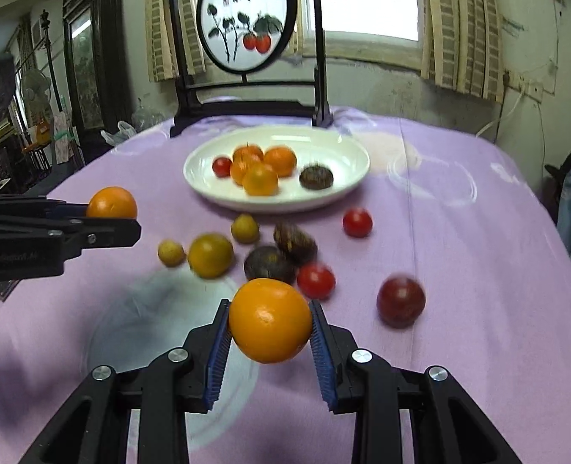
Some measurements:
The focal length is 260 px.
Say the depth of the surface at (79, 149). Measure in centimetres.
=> 141.2 centimetres, roughly.
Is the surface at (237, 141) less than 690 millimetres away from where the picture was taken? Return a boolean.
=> true
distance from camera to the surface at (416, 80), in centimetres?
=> 82.8 centimetres or so.
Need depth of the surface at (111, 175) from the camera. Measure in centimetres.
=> I'd estimate 40.9 centimetres.
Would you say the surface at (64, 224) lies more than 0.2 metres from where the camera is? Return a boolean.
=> false
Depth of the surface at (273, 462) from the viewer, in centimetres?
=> Estimated at 10.9 centimetres.
